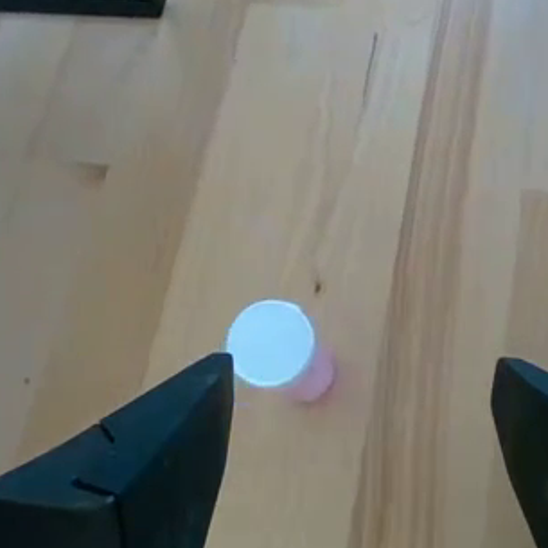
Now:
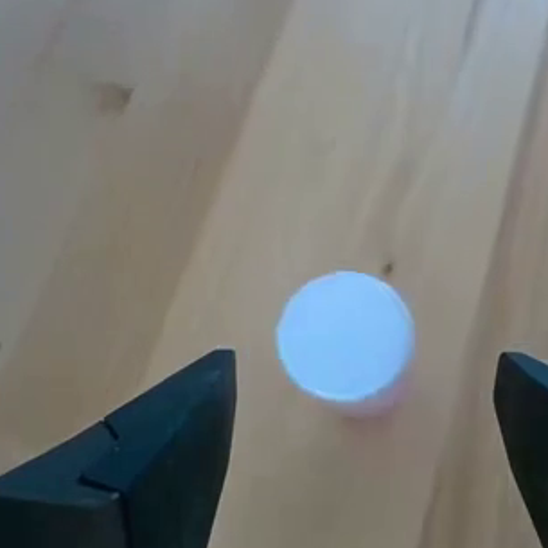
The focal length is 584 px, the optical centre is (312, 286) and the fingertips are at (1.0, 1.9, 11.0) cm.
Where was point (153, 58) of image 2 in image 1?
[120, 138]
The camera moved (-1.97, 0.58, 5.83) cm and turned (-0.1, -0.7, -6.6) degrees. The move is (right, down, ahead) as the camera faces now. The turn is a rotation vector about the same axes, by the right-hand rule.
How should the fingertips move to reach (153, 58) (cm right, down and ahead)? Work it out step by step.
In image 1: (120, 138)
Lens distortion: small
With the camera's turn undone = (120, 138) rotated by (0.1, 0.7, 6.6) degrees = (146, 117)
Parallax in y = 117 - 58 = 59 px
Pixels from centre = 117 - 286 = -169 px
Depth = (focal length * move down - pixels from centre * move ahead) / parallax = (584 * 0.58 - (-169) * 5.83) / 59 = (338.72 - (-985.27)) / 59 = 1323.99 / 59 = 22.4 cm
Right of the camera = (x - centre x) * depth / focal length = (153 - 312) * 22.4 / 584 = -6.1 cm
Down from the camera = (y - centre y) * depth / focal length = (58 - 286) * 22.4 / 584 = -8.7 cm
Offset = (right, down, depth) - fingertips = (-6.1, -8.7, 22.4) - (1.0, 1.9, 11.0) = (-7.1, -10.6, 11.4) cm
Between the fingers? no
